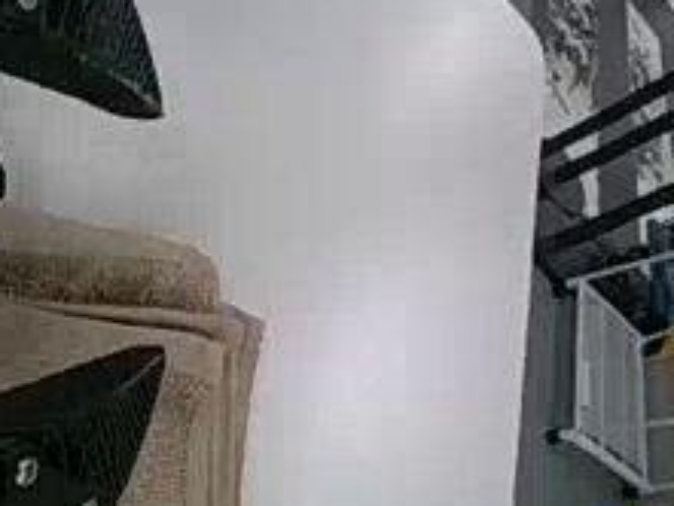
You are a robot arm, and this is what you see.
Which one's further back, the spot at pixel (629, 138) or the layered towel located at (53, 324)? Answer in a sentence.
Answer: I think the spot at pixel (629, 138).
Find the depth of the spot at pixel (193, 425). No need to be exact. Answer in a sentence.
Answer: It's about 27 cm away.
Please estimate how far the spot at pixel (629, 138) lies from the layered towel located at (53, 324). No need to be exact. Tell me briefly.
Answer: Just about 220 cm.
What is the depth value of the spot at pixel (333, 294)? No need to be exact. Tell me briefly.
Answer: Estimated at 36 cm.
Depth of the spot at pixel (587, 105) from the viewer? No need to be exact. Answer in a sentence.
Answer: Its depth is about 280 cm.
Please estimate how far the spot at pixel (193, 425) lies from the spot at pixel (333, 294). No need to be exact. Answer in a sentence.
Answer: That's roughly 12 cm.
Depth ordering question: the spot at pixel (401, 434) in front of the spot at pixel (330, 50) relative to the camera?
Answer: yep
